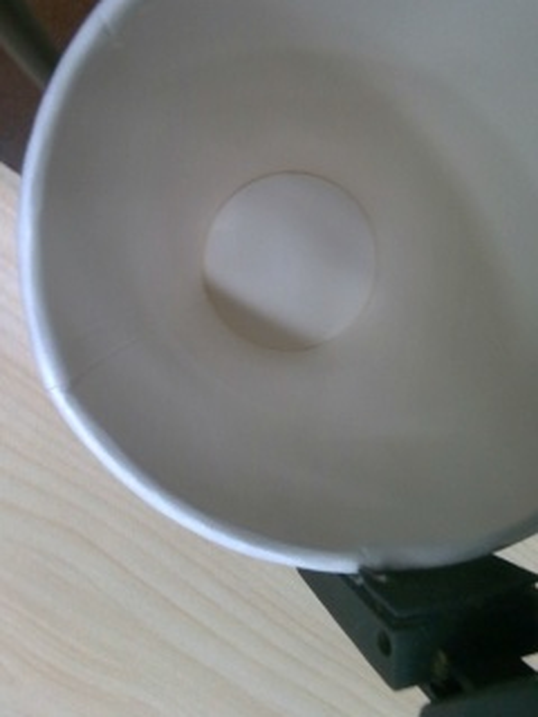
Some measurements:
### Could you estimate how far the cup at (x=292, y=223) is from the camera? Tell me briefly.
The cup at (x=292, y=223) is at a depth of 15.7 centimeters.

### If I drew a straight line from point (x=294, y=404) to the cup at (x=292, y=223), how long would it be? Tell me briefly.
Point (x=294, y=404) and the cup at (x=292, y=223) are 7.3 centimeters apart.

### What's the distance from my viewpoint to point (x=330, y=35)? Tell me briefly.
The range from the camera to point (x=330, y=35) is 7.2 centimeters.

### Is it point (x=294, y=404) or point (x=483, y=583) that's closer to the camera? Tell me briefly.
Looking at point (x=294, y=404) and point (x=483, y=583), what sits nearer the lens is point (x=483, y=583).

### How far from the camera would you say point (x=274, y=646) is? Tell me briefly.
From the lens, point (x=274, y=646) is about 18.9 centimeters away.

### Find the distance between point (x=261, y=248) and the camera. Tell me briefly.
Seen from the camera, point (x=261, y=248) lies at a depth of 15.8 centimeters.

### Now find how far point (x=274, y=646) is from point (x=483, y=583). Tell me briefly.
Point (x=274, y=646) lies at a distance from point (x=483, y=583) of about 15.2 centimeters.

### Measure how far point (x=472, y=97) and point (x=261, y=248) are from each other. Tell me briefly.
Point (x=472, y=97) and point (x=261, y=248) are 8.9 centimeters apart.

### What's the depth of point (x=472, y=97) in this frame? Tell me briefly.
The z-distance from the camera to point (x=472, y=97) is 7.7 centimeters.

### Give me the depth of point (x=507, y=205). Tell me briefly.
Measured from the camera, point (x=507, y=205) is 8.5 centimeters away.

